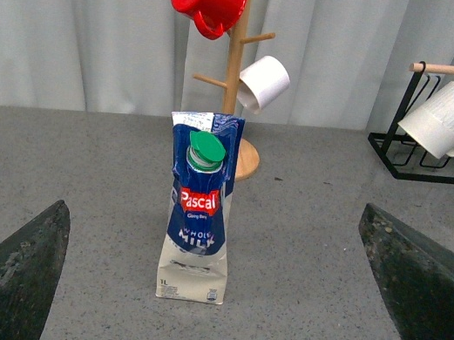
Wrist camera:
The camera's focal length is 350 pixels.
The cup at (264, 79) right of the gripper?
yes
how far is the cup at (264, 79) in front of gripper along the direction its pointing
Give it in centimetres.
41.7 cm more.
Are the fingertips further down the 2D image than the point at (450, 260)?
No.
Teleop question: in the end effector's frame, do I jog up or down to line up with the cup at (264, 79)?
Shift down.
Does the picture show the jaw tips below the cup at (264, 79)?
Yes.
